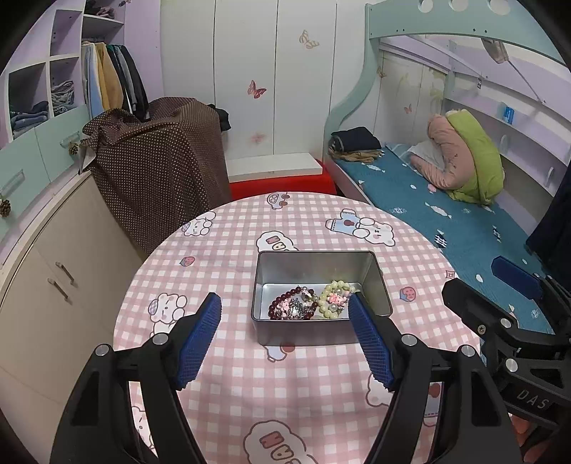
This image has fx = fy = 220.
Q1. At what distance from the camera does the red box at (281, 184) appear?
A1. Approximately 133.6 centimetres.

Q2. Which sits further from the lens, the pink checked cloth at (221, 257) or the spot at (164, 301)?
A2. The pink checked cloth at (221, 257).

Q3. how far away is the spot at (205, 327) from the camera in this shot
A3. 9.0 centimetres from the camera.

Q4. Quick one: the spot at (221, 67) or the open metal tin at (374, 281), which is farther out from the camera?
A4. the spot at (221, 67)

Q5. Which sits closer to the camera, the spot at (386, 114) or the blue cover at (446, 200), in this frame?
A5. The blue cover at (446, 200) is closest.

